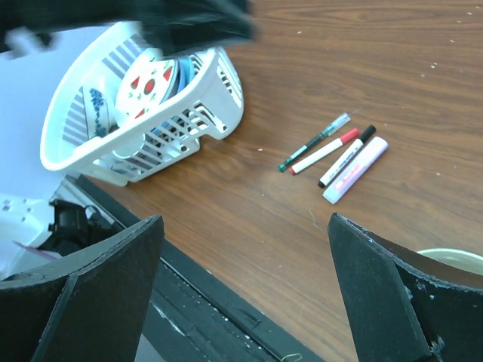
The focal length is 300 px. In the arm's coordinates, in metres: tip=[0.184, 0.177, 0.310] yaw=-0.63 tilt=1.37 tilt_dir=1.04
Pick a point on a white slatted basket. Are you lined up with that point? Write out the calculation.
White slatted basket: pixel (207, 107)
Where the gripper would land, going straight down: (347, 292)
Offset right in the image ≈ -0.162 m
Offset up in the image ≈ 0.283 m
Image right, in the arm's axes = (cos(yaw), sin(yaw)) = (cos(-0.63), sin(-0.63)) = (0.808, -0.589)
Image up, in the arm's axes = (-sin(yaw), cos(yaw)) = (0.589, 0.808)
Move = offset right * image right + offset up * image up = -0.162 * (0.808, -0.589) + 0.283 * (0.589, 0.808) = (0.036, 0.324) m
New position = tip + move = (0.184, 0.177) + (0.036, 0.324) = (0.220, 0.501) m
Length of the move = sqrt(0.036^2 + 0.324^2) = 0.326 m
Lined up (within 0.02 m)? 0.326 >= 0.02, so no
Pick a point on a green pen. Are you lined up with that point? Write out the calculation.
Green pen: pixel (344, 117)
Where the gripper would land, going straight down: (347, 292)
Offset right in the image ≈ 0.036 m
Offset up in the image ≈ 0.269 m
Image right, in the arm's axes = (cos(yaw), sin(yaw)) = (cos(-0.63), sin(-0.63)) = (0.808, -0.589)
Image up, in the arm's axes = (-sin(yaw), cos(yaw)) = (0.589, 0.808)
Move = offset right * image right + offset up * image up = 0.036 * (0.808, -0.589) + 0.269 * (0.589, 0.808) = (0.188, 0.196) m
New position = tip + move = (0.184, 0.177) + (0.188, 0.196) = (0.372, 0.373) m
Length of the move = sqrt(0.188^2 + 0.196^2) = 0.272 m
Lined up (within 0.02 m)? 0.272 >= 0.02, so no
